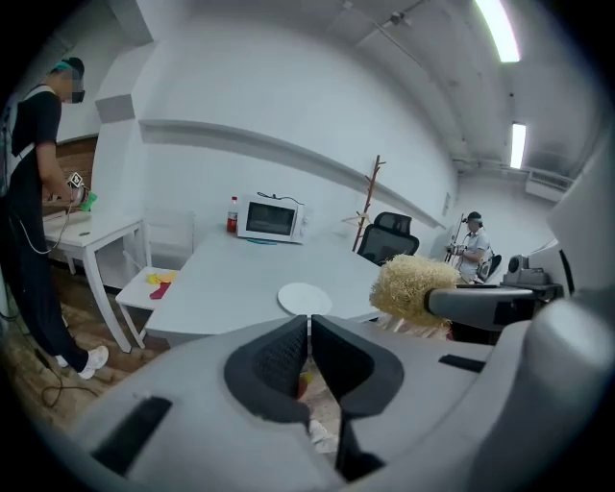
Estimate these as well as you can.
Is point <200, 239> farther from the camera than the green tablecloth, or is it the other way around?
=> not in frame
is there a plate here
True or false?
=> true
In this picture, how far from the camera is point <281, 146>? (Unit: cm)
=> 108.7
